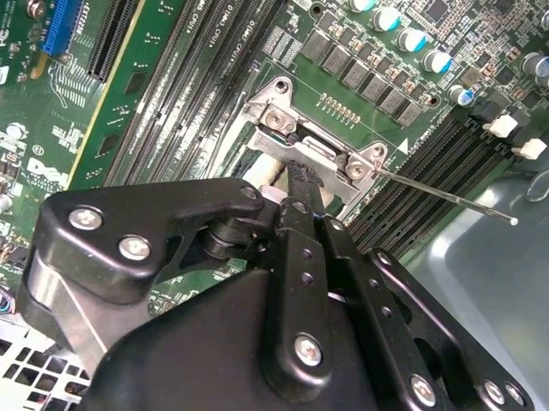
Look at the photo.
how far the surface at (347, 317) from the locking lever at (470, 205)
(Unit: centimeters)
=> 6.9 cm
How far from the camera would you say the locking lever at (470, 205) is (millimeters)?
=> 121 mm
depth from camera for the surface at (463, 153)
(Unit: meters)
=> 0.164 m
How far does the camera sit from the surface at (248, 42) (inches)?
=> 5.4 in
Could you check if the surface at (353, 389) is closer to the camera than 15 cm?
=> yes
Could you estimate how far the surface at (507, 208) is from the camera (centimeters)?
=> 16.8 cm
